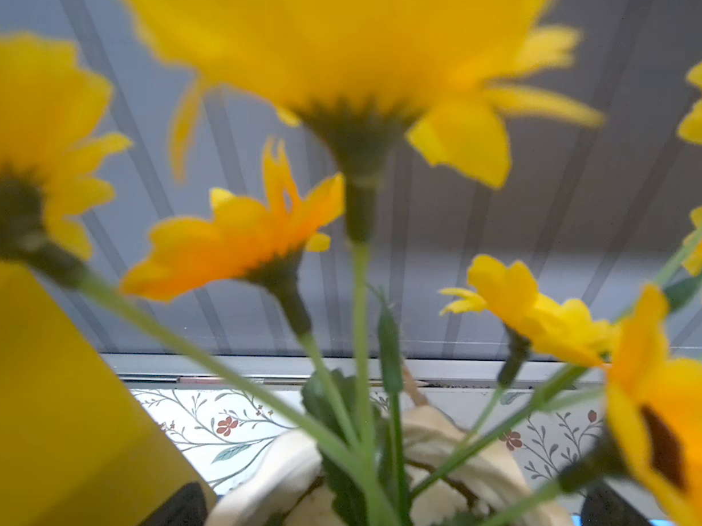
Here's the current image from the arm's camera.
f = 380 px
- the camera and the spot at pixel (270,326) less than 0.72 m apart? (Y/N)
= Y
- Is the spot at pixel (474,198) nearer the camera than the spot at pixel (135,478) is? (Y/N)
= N
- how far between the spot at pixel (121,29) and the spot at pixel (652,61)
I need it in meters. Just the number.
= 0.273
